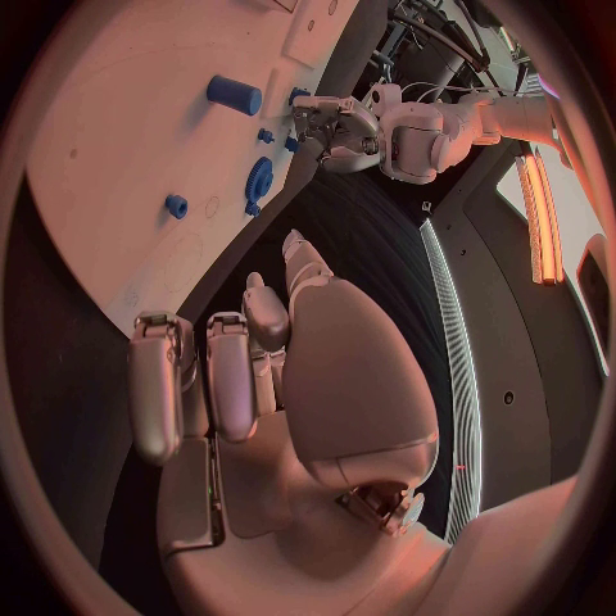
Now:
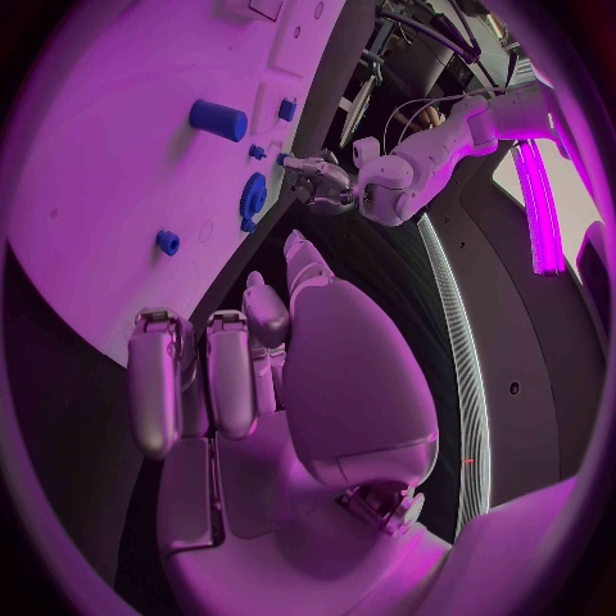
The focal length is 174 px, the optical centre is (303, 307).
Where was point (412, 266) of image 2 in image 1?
[413, 270]
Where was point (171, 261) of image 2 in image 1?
[177, 227]
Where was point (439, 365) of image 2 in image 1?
[435, 370]
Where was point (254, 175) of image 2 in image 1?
[261, 159]
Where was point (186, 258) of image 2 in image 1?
[192, 230]
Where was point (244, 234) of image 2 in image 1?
[248, 217]
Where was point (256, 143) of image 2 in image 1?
[265, 127]
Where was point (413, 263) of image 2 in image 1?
[414, 267]
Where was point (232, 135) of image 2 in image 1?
[247, 109]
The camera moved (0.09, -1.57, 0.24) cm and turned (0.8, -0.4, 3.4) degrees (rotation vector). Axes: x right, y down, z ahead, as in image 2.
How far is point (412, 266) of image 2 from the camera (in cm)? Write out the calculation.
In image 1: (413, 270)
Lens distortion: too large to triangulate
Estimated depth ≈ 156.2 cm
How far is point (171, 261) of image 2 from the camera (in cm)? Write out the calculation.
In image 1: (177, 227)
Lens distortion: too large to triangulate
Estimated depth ≈ 13.4 cm
